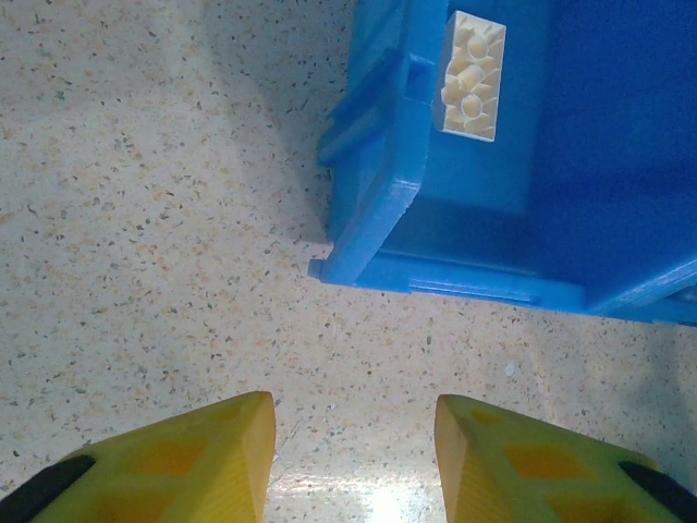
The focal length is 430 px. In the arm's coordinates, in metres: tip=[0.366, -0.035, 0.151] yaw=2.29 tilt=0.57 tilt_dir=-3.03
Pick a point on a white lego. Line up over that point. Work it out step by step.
White lego: at (465, 108)
Going straight down, the gripper lands at: (266, 322)
Gap right in the picture ≈ 0.104 m
Gap up in the picture ≈ 0.115 m
Picture right, in the arm's axes = (cos(yaw), sin(yaw)) = (cos(2.29), sin(2.29)) = (-0.659, 0.752)
Picture up, in the arm's axes = (-sin(yaw), cos(yaw)) = (-0.752, -0.659)
Move = gap right × picture right + gap up × picture up = 0.104 × (-0.659, 0.752) + 0.115 × (-0.752, -0.659) = (-0.155, 0.002) m
Target = tip + move = (0.366, -0.035) + (-0.155, 0.002) = (0.211, -0.033) m
Distance to move = √((-0.155)² + 0.002²) = 0.155 m
Lined up before the move (within 0.02 m)? 0.155 ≥ 0.02, so no
